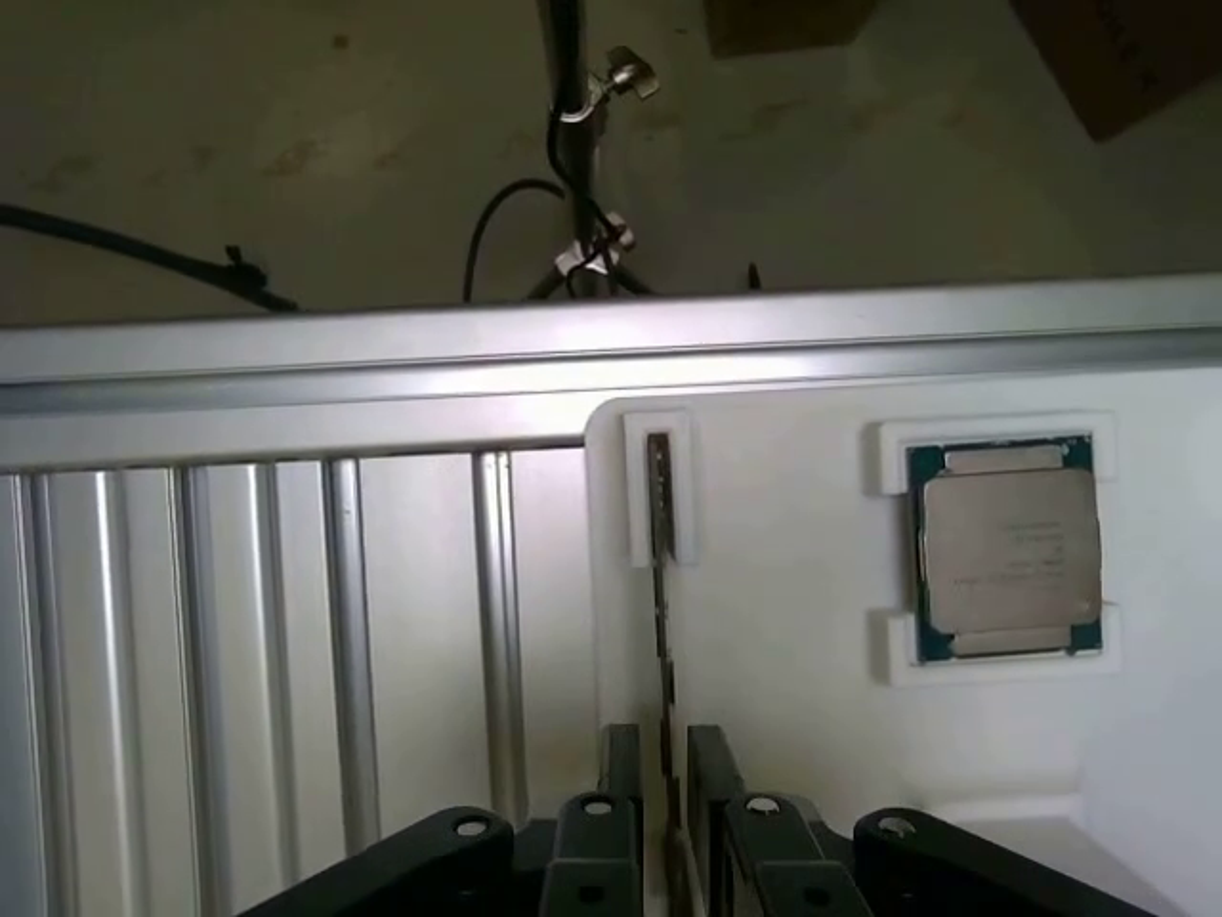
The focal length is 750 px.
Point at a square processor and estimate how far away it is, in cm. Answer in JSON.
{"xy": [1003, 511], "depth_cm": 17.9}
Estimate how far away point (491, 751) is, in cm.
19.9
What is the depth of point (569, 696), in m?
0.198
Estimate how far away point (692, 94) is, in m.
1.048
